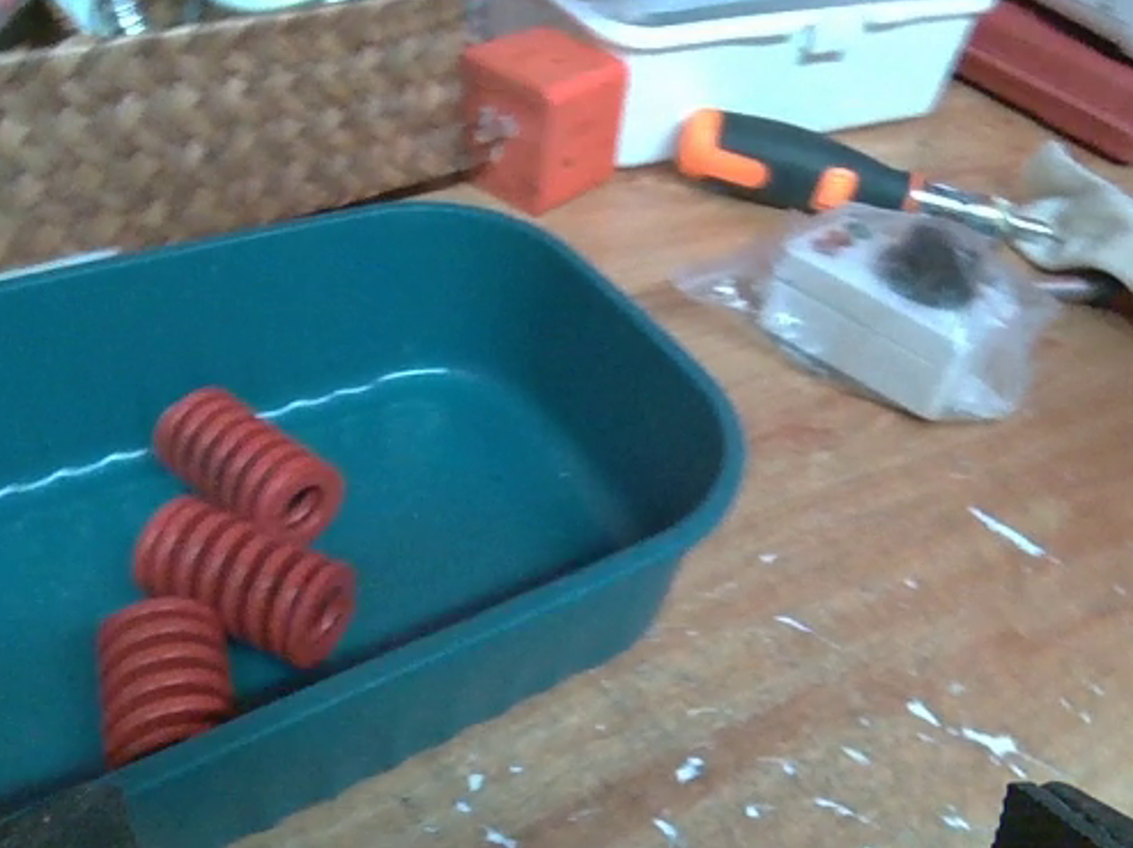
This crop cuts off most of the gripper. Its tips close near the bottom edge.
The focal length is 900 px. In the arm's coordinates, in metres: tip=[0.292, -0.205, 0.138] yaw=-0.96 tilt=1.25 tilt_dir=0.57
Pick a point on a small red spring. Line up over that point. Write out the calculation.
Small red spring: at (159, 651)
Going straight down, the gripper lands: below the image
Gap right in the image ≈ -0.086 m
Gap up in the image ≈ 0.082 m
Image right, in the arm's axes = (cos(yaw), sin(yaw)) = (cos(-0.96), sin(-0.96)) = (0.574, -0.819)
Image up, in the arm's axes = (-sin(yaw), cos(yaw)) = (0.819, 0.574)
Move = gap right * image right + gap up * image up = -0.086 * (0.574, -0.819) + 0.082 * (0.819, 0.574) = (0.018, 0.118) m
Goal = tip + move = (0.292, -0.205) + (0.018, 0.118) = (0.310, -0.087) m
Length of the move = sqrt(0.018^2 + 0.118^2) = 0.119 m
Lined up before the move (within 0.02 m)? 0.119 >= 0.02, so no
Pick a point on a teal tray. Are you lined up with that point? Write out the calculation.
Teal tray: at (536, 456)
Going straight down, the gripper lands: below the image
Gap right in the image ≈ 0.003 m
Gap up in the image ≈ 0.187 m
Image right, in the arm's axes = (cos(yaw), sin(yaw)) = (cos(-0.96), sin(-0.96)) = (0.574, -0.819)
Image up, in the arm's axes = (-sin(yaw), cos(yaw)) = (0.819, 0.574)
Move = gap right * image right + gap up * image up = 0.003 * (0.574, -0.819) + 0.187 * (0.819, 0.574) = (0.155, 0.105) m
Goal = tip + move = (0.292, -0.205) + (0.155, 0.105) = (0.447, -0.100) m
Length of the move = sqrt(0.155^2 + 0.105^2) = 0.187 m
Lined up (within 0.02 m)? 0.187 >= 0.02, so no
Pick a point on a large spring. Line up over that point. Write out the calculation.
Large spring: at (242, 463)
Going straight down, the gripper lands: below the image
Gap right in the image ≈ -0.082 m
Gap up in the image ≈ 0.146 m
Image right, in the arm's axes = (cos(yaw), sin(yaw)) = (cos(-0.96), sin(-0.96)) = (0.574, -0.819)
Image up, in the arm's axes = (-sin(yaw), cos(yaw)) = (0.819, 0.574)
Move = gap right * image right + gap up * image up = -0.082 * (0.574, -0.819) + 0.146 * (0.819, 0.574) = (0.073, 0.151) m
Goal = tip + move = (0.292, -0.205) + (0.073, 0.151) = (0.365, -0.054) m
Length of the move = sqrt(0.073^2 + 0.151^2) = 0.168 m
Lined up before the move (within 0.02 m)? 0.168 >= 0.02, so no
